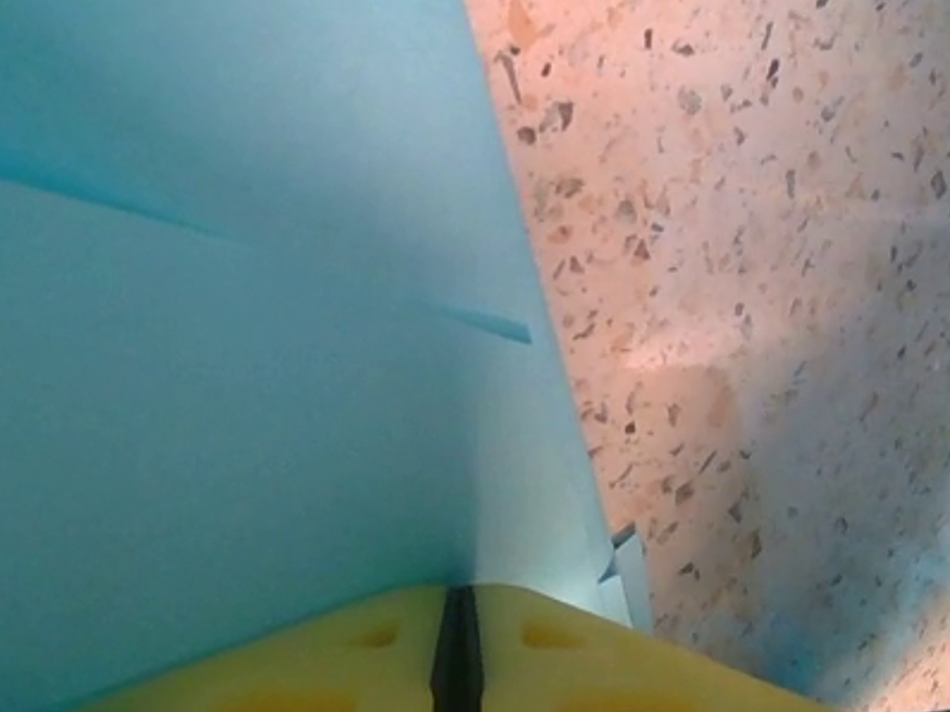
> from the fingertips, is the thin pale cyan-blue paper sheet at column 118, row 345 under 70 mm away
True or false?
true
